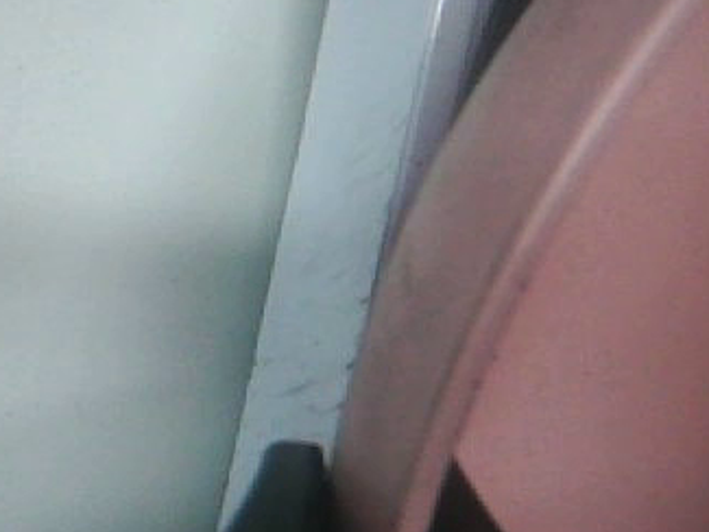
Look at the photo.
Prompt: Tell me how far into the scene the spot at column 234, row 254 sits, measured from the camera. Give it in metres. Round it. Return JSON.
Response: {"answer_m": 0.19}

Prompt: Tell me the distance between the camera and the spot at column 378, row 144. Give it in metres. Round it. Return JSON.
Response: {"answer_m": 0.15}

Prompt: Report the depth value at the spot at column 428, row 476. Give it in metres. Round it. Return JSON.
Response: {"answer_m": 0.09}

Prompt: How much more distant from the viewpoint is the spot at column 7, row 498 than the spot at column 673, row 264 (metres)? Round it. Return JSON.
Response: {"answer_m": 0.04}

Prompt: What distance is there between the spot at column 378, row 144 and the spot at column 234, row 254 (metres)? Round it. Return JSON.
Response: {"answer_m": 0.05}

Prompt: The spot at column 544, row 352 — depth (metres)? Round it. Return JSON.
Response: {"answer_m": 0.13}

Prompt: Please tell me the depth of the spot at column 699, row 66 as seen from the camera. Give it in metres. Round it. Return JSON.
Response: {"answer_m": 0.12}

